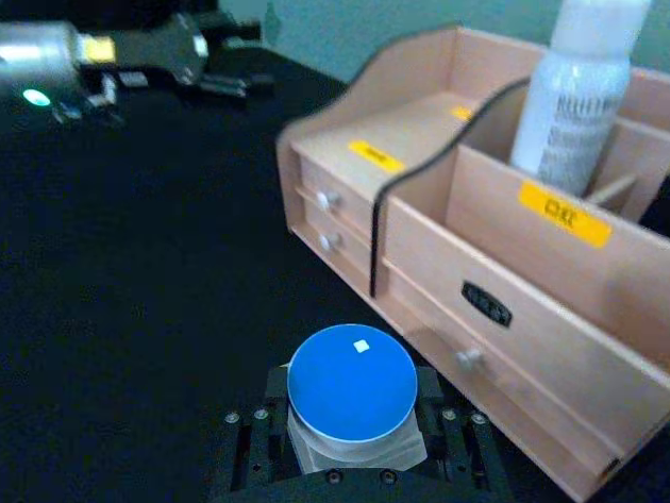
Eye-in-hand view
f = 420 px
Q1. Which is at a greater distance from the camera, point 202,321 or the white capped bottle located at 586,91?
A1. I think point 202,321.

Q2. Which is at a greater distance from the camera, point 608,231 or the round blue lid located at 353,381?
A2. I think point 608,231.

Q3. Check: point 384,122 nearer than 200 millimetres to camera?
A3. no

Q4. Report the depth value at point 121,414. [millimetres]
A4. 243 millimetres, roughly.

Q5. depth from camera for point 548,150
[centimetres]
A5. Point 548,150 sits about 22.0 centimetres away.

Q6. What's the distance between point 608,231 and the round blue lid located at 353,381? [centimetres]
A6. ~14.6 centimetres

